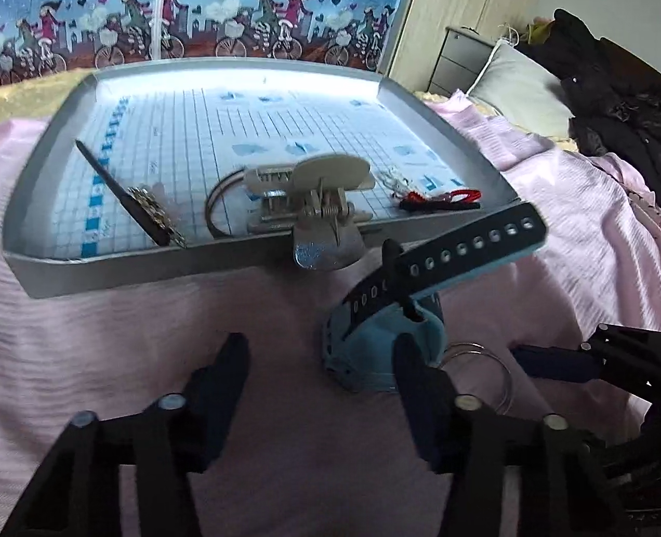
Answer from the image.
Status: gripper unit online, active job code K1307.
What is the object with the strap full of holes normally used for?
Telling the time
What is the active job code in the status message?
The active job code is K1307.
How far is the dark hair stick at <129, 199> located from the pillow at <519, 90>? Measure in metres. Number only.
0.92
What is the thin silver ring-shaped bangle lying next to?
It is lying next to the light-blue watch.
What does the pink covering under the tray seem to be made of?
It seems to be made of fabric.
